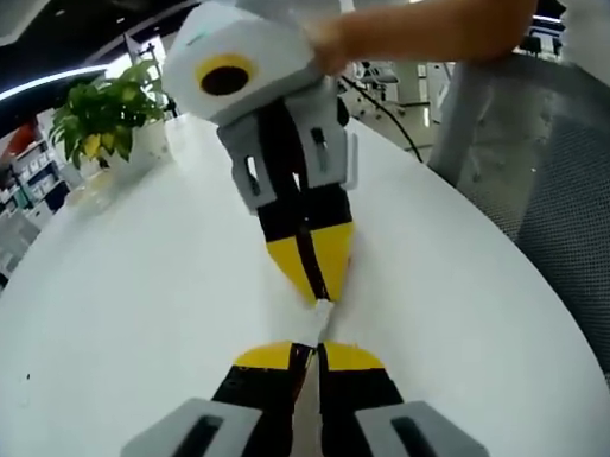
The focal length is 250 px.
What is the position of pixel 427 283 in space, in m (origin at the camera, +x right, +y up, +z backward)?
(0.091, -0.041, -0.167)

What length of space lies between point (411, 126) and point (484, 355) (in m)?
2.94

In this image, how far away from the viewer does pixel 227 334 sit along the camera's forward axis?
17.1cm

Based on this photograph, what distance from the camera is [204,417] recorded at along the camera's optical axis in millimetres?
48

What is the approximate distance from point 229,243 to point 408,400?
215 millimetres

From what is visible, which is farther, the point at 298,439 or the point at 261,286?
the point at 261,286

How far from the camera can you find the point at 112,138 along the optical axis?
0.42 metres

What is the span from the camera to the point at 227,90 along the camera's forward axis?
11.1 cm

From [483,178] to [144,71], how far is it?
2.394 ft

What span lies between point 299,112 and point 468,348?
0.595 feet

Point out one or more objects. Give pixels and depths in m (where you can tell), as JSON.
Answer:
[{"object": "grey mesh chair", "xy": [598, 228]}, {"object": "white table", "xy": [112, 287], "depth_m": 0.237}, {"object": "potted plant", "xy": [106, 115]}]

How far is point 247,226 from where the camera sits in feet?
0.89

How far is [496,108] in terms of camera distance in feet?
0.66

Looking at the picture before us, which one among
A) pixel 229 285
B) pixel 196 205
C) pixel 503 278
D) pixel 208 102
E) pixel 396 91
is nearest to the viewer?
pixel 208 102

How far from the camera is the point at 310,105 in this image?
135 millimetres

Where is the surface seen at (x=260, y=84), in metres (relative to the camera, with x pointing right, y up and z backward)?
(-0.024, 0.075, -0.115)

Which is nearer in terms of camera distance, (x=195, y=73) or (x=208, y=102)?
(x=195, y=73)

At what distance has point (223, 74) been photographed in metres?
0.10
